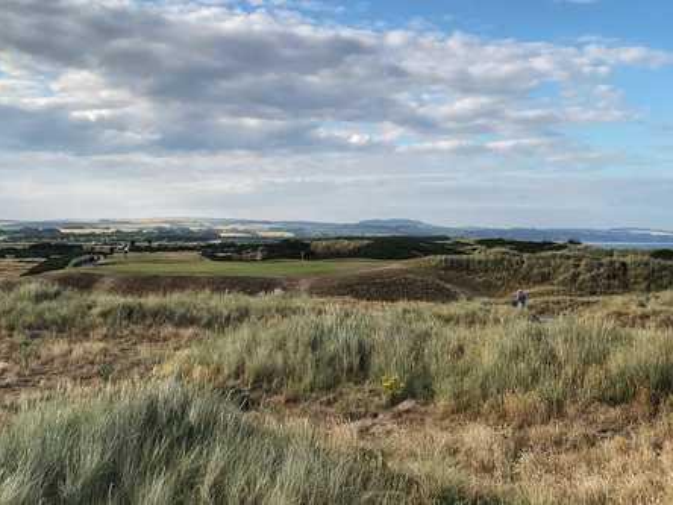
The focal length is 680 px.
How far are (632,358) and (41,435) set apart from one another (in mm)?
6953

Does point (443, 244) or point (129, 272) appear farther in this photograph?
point (443, 244)

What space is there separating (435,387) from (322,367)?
1.80 metres

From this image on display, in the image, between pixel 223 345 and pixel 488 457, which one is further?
pixel 223 345

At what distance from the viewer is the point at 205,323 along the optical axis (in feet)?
55.6

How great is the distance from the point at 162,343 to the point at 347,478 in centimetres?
996

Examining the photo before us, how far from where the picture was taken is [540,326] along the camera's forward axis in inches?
454

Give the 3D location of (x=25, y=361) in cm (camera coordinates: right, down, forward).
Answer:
(-547, 192, 1167)

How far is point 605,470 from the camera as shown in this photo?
5649 mm

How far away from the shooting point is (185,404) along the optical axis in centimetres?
606

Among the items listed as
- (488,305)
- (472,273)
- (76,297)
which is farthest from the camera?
(472,273)

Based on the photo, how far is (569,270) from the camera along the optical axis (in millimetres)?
45636

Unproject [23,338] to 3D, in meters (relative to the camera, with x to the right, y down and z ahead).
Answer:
(-6.58, 1.82, 13.96)

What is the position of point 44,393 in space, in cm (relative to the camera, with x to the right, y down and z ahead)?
(-357, 173, 813)

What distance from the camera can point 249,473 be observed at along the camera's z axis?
14.4 ft

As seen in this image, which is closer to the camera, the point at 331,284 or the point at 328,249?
the point at 331,284

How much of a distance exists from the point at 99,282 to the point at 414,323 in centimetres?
2454

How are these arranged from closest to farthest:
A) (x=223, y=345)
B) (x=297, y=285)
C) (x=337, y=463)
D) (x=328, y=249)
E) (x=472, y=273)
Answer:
(x=337, y=463), (x=223, y=345), (x=297, y=285), (x=472, y=273), (x=328, y=249)

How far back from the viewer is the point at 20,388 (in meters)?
9.63

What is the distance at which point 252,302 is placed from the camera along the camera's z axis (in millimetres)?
20602

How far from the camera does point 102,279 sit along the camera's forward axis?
34.8m

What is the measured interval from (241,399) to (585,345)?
188 inches

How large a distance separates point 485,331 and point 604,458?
5.82m
